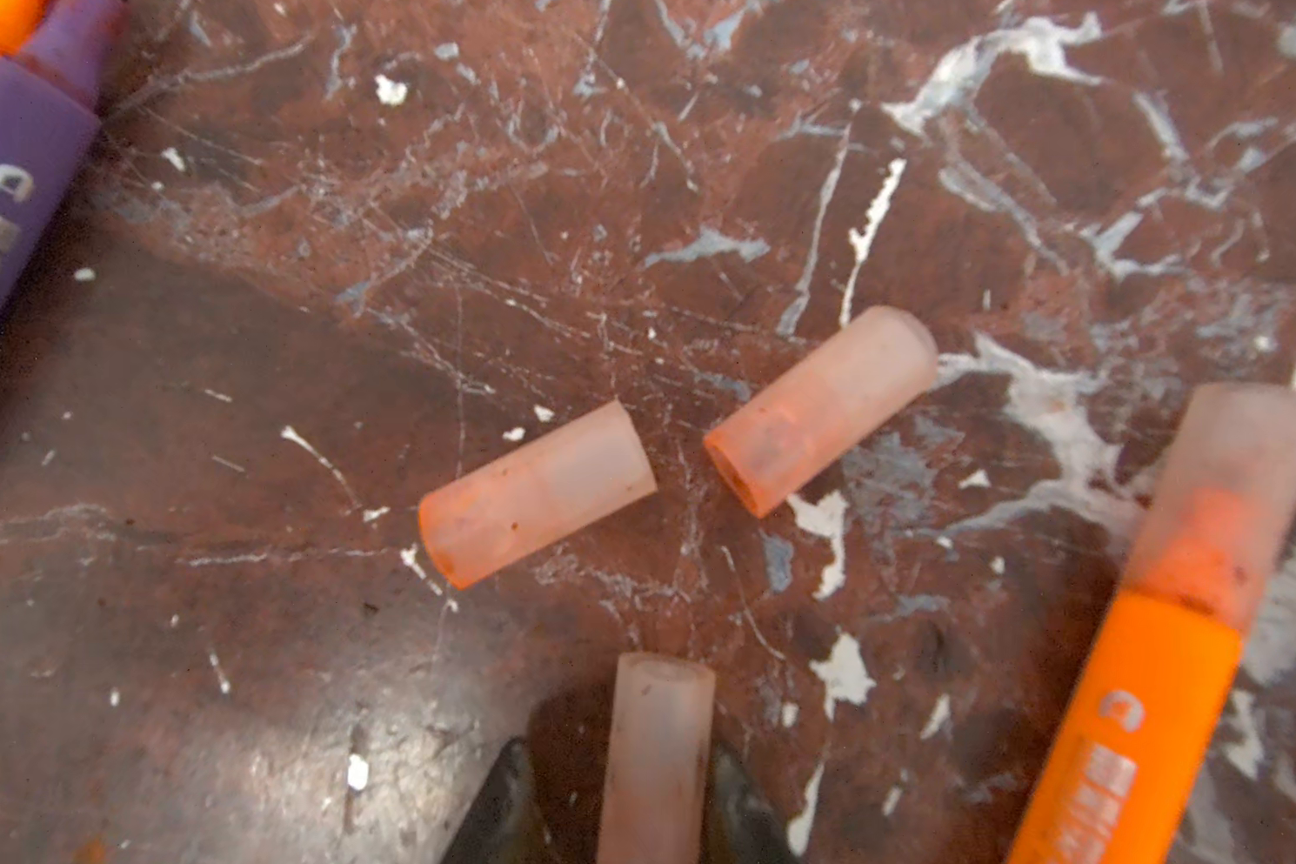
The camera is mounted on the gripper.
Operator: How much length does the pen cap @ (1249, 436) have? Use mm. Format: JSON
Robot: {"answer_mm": 35}
